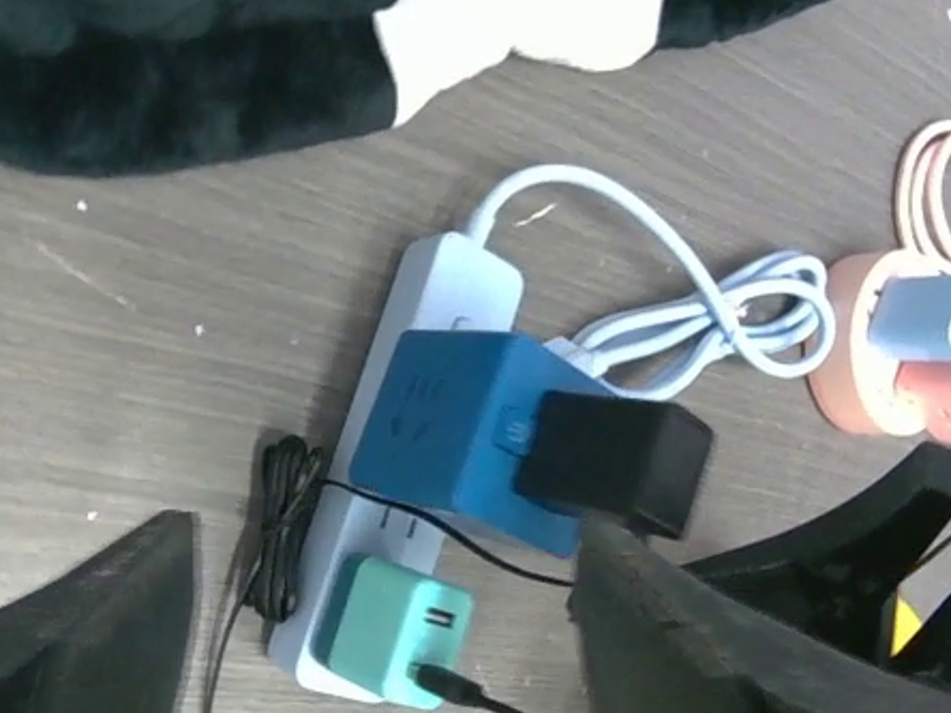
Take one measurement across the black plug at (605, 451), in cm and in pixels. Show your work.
Physical size ≈ 5.1 cm
Edge pixels: (533, 431), (702, 480)
Apparent size = sqrt((702 - 533)^2 + (480 - 431)^2) = 176 px
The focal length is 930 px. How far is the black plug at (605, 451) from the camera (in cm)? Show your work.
Depth = focal length * physical size / apparent size = 930 * 5.1 / 176 = 26.9 cm
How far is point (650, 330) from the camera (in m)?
0.422
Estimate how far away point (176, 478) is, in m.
0.321
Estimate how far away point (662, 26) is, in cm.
39.8
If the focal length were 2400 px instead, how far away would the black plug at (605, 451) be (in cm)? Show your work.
Depth = focal length * physical size / apparent size = 2400 * 5.1 / 176 = 69.5 cm
